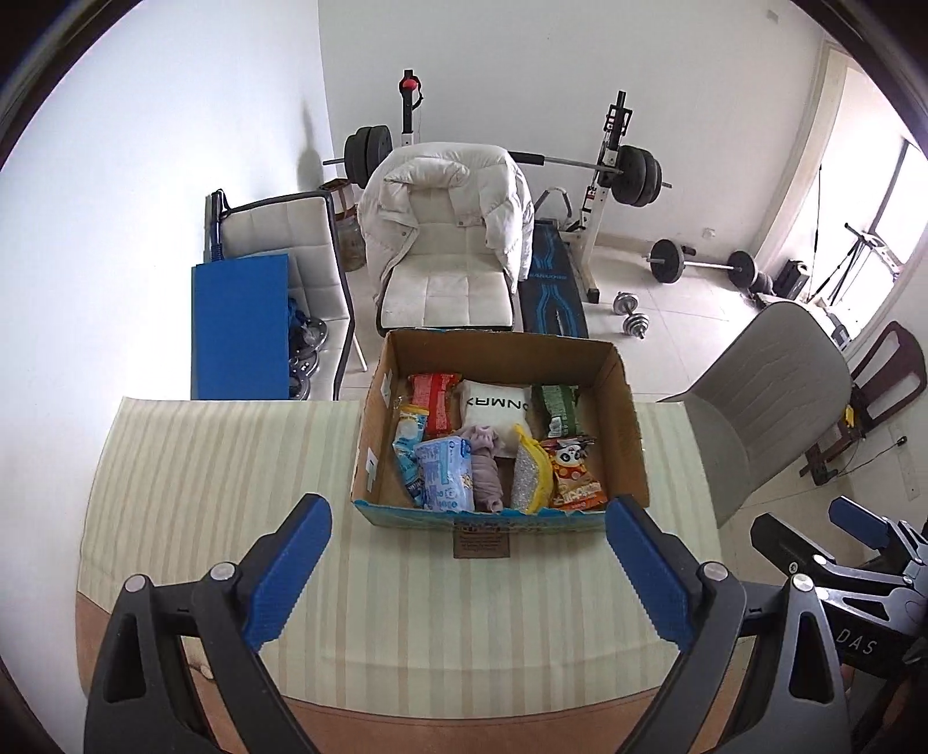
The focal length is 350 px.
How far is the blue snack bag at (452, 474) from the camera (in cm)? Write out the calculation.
True span ≈ 6.0 cm
Opposite edges: (423, 476), (471, 473)
Apparent span = √((471 − 423)² + (476 − 473)²) = 48 px
Depth = focal length × true span / apparent span = 350 × 6.0 / 48 = 43.8 cm
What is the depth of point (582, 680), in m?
0.336
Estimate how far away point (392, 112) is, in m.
1.438
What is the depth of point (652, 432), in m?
0.561
